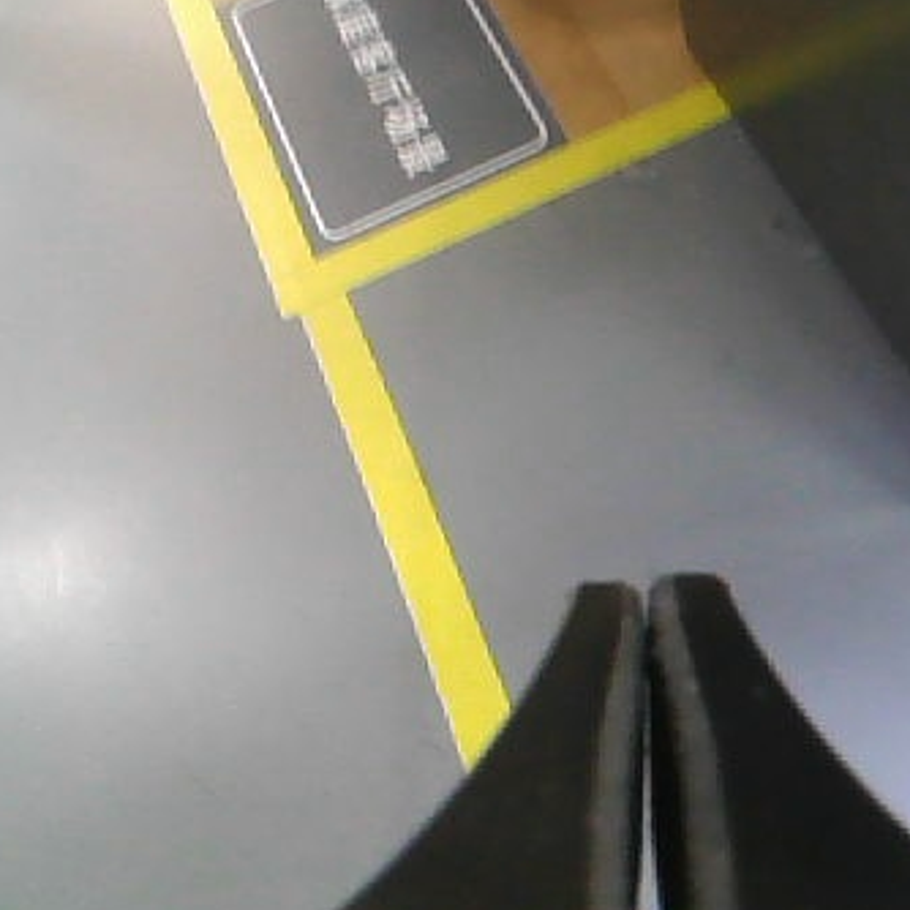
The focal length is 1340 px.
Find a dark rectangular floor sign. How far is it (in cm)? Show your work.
Position in the image: (396, 96)
Opposite edges: (271, 129), (500, 28)
Size in pixels = sqrt((500 - 271)^2 + (129 - 28)^2) = 250 px
True size ≈ 28.7 cm
Distance from the camera = focal length * true size / size in pixels = 1340 * 28.7 / 250 = 153.8 cm
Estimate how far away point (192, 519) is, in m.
1.299
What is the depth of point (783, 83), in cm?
117.4
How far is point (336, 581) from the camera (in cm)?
123.8
